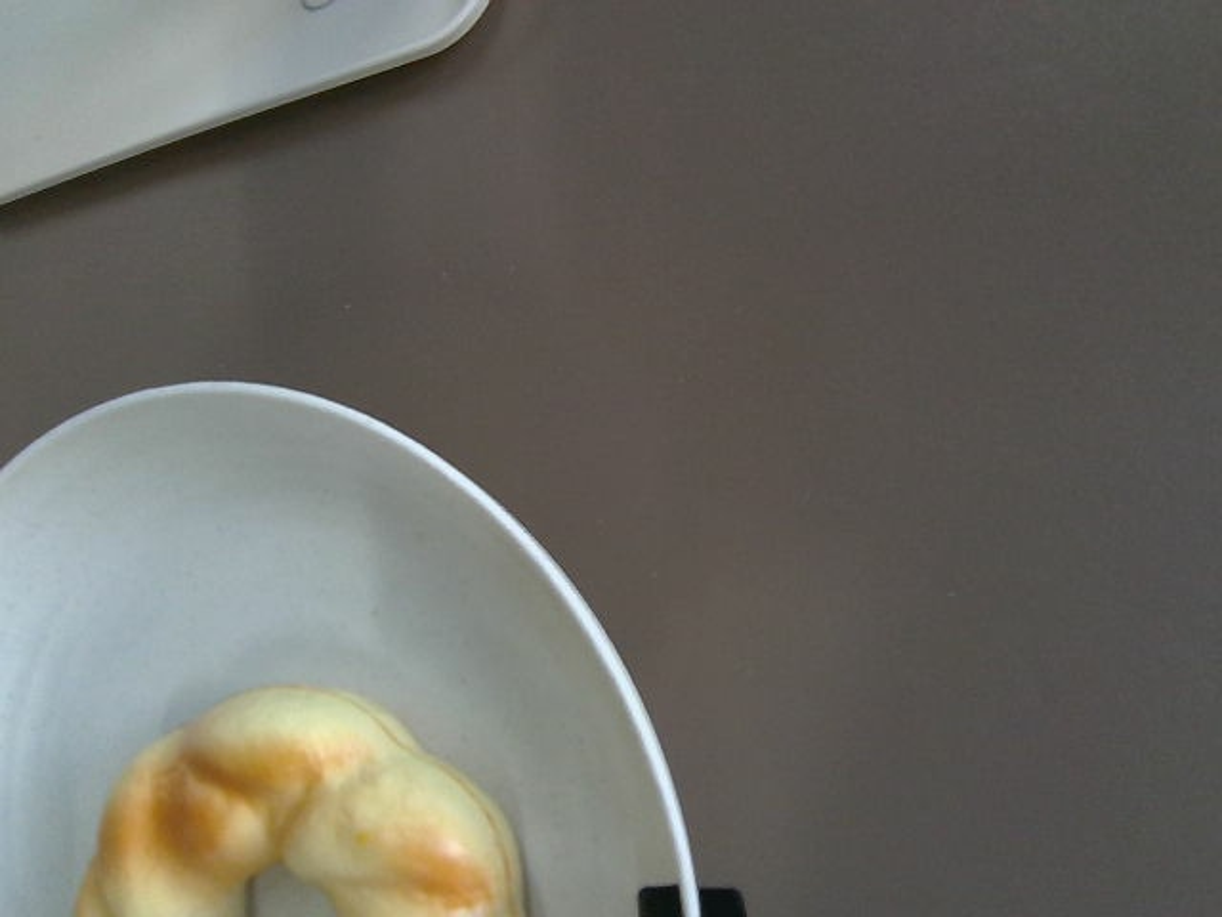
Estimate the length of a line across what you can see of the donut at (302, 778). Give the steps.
Real size: about 7.7 cm
Edge pixels: (107, 801), (491, 801)
Size in the image = 491 - 107 = 384 px
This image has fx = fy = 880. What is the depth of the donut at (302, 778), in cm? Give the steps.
Distance = focal length * real size / size in the image = 880 * 7.7 / 384 = 17.6 cm
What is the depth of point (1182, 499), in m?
0.227
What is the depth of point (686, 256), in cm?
27.5
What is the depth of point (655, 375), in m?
0.279
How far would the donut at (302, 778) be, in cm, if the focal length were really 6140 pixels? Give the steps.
Distance = focal length * real size / size in the image = 6140 * 7.7 / 384 = 123.1 cm
